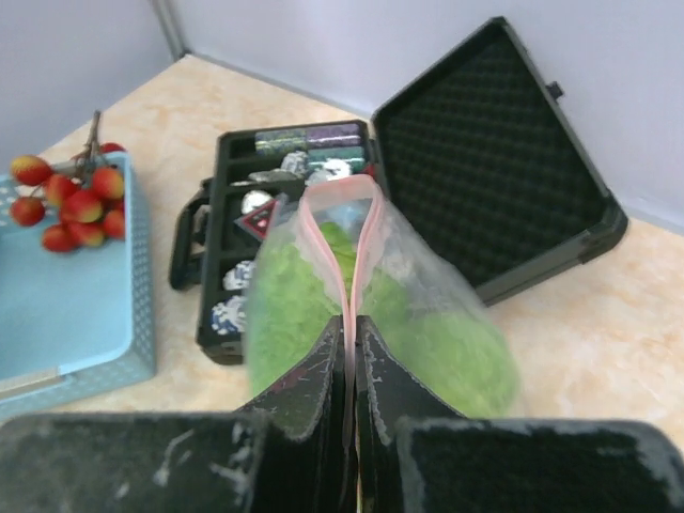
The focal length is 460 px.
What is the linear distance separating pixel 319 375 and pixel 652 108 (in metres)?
0.588

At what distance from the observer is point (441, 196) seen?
20.49 inches

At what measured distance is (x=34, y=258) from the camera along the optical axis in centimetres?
60.3

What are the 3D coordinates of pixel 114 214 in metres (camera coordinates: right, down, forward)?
(-0.279, -0.052, 0.581)

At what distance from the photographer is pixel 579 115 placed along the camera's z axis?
1.864 feet

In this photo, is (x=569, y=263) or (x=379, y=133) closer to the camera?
(x=569, y=263)

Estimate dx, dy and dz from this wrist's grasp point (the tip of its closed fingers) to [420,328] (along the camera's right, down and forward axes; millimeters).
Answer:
(30, 9, 45)

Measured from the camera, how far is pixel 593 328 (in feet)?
1.633

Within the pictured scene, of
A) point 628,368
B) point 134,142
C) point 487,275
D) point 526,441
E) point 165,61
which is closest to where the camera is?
point 526,441

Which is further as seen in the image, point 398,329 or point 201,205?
point 201,205

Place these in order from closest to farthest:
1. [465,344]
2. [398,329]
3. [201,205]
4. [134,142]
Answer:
[398,329]
[465,344]
[201,205]
[134,142]

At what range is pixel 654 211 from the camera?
59.1 cm

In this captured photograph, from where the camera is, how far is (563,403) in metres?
0.451

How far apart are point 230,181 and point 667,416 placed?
21.99 inches

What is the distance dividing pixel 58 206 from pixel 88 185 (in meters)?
0.042

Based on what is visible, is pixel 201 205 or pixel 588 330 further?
pixel 201 205

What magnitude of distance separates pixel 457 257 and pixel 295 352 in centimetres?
31.3

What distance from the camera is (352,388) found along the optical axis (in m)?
0.104

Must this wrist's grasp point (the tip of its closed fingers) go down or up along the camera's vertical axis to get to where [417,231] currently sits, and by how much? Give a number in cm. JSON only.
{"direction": "up", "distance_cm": 5.0}

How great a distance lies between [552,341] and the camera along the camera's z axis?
19.36 inches

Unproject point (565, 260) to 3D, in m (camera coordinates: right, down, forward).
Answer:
(0.193, 0.003, 0.388)

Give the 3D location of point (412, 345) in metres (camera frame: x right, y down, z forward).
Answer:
(0.029, 0.036, 0.186)

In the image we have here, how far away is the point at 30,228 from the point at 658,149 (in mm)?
810

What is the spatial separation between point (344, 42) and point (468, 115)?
268 mm

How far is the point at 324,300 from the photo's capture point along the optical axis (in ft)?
0.621

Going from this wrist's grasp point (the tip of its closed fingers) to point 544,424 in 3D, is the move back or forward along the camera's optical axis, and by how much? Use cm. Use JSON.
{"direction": "back", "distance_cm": 11.6}

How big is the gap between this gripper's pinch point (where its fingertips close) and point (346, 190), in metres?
0.080
